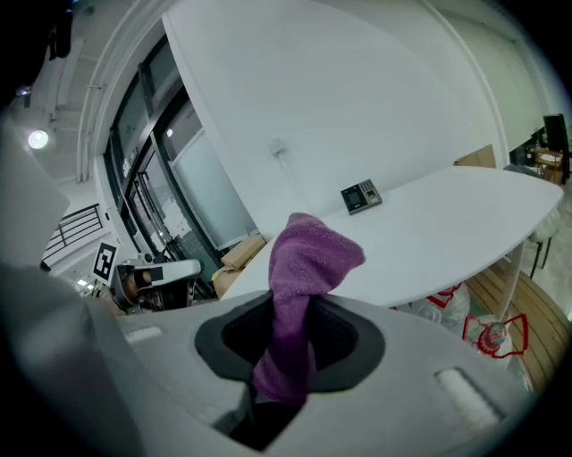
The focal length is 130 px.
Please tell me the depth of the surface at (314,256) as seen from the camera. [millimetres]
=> 97 millimetres
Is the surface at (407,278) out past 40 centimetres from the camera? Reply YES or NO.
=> NO
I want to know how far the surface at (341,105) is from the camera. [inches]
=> 23.0 inches
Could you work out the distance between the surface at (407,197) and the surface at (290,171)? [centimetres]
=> 63.1 centimetres
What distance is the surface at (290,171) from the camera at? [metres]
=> 0.792 metres
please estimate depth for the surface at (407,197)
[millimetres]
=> 443 millimetres
